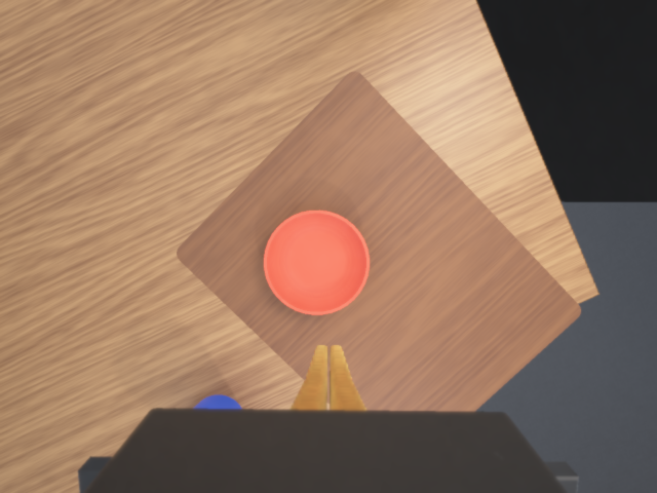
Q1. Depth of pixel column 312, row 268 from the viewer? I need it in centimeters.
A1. Estimated at 44.0 centimeters.

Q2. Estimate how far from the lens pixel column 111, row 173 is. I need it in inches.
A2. It's 17.0 inches away.

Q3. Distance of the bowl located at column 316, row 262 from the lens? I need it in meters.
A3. Somewhere near 0.439 meters.

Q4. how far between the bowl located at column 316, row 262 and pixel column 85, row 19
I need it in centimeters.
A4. They're about 34.0 centimeters apart.

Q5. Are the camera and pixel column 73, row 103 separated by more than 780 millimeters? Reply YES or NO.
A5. NO.

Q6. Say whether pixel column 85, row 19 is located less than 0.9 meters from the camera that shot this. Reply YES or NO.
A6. YES.

